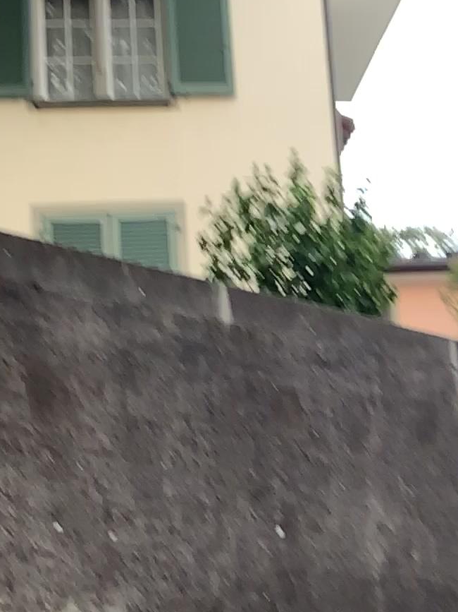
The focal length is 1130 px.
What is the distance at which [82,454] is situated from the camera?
3.24 meters

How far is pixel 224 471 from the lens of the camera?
12.2 feet

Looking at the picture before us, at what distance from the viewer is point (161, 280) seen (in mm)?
3720

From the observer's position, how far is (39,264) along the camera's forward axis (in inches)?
131

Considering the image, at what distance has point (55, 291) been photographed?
334cm

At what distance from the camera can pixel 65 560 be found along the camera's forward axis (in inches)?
121

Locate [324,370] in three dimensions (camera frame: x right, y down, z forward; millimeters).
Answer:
(369, 248, 4351)

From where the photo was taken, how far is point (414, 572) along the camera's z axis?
440cm

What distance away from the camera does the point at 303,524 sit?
3.96 meters

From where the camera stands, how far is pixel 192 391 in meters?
3.71
